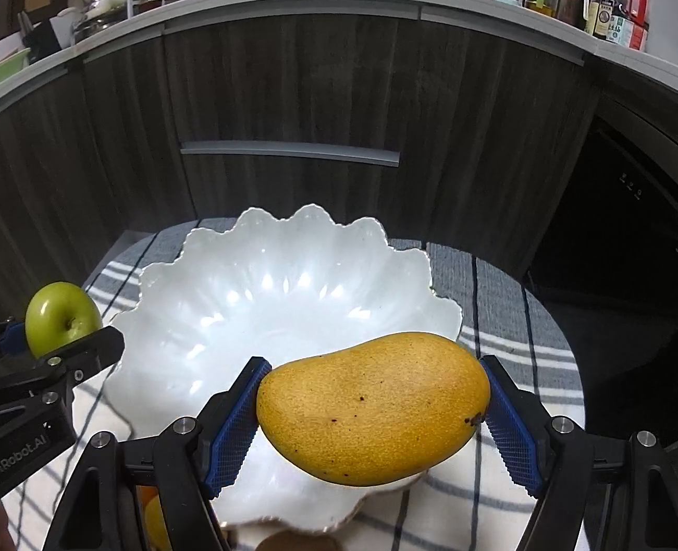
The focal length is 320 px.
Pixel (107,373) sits 25.7 cm from the camera.
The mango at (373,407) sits 8.4 cm from the camera.
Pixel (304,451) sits 8.3 cm from the camera.
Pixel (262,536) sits 17.5 cm from the camera.
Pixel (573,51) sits 39.7 cm from the camera.
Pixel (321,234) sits 32.1 cm from the camera.
